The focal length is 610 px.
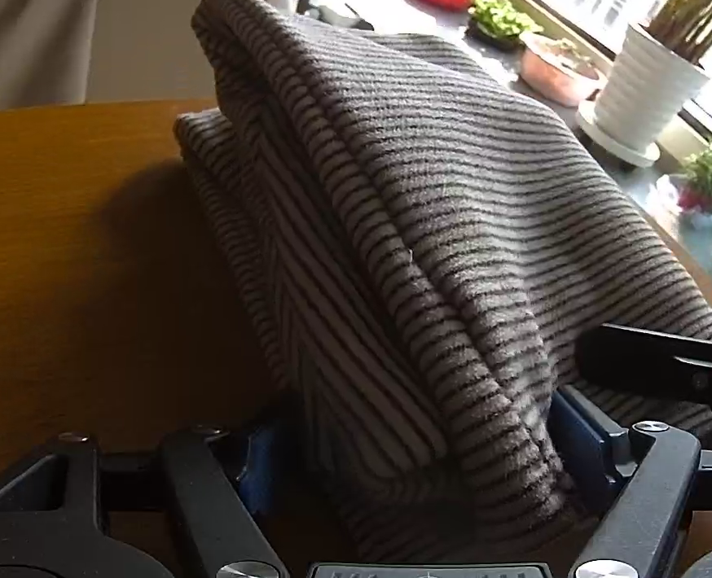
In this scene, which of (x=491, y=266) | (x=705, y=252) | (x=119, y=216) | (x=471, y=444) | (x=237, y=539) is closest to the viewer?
(x=237, y=539)

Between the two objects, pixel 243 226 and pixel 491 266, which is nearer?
pixel 491 266

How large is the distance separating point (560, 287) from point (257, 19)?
11.9 centimetres

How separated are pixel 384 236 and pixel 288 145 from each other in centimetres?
4.1

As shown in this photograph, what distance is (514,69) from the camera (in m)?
2.18

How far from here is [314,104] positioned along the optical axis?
0.15m

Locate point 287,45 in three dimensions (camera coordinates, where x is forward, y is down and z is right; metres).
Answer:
(0.156, -0.065, -0.019)

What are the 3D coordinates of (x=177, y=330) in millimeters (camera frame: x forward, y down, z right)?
(189, 14, -57)

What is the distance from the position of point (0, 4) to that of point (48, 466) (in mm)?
637

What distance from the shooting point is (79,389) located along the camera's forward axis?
16.2cm

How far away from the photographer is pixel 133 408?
16.5cm

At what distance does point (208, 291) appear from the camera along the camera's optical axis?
0.670ft

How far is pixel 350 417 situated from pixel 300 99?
80 millimetres

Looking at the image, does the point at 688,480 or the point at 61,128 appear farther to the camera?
the point at 61,128

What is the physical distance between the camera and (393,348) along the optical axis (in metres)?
0.14

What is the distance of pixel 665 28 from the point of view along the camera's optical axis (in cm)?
161.0

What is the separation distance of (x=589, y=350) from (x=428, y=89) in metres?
0.09

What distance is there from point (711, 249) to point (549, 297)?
1801mm

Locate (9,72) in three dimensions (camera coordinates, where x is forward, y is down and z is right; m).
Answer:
(0.574, -0.232, -0.396)

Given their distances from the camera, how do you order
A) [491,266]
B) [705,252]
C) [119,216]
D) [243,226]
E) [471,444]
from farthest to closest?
[705,252] → [119,216] → [243,226] → [491,266] → [471,444]

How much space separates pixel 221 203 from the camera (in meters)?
0.19

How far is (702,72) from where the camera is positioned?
155.9cm

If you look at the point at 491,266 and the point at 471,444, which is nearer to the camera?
the point at 471,444
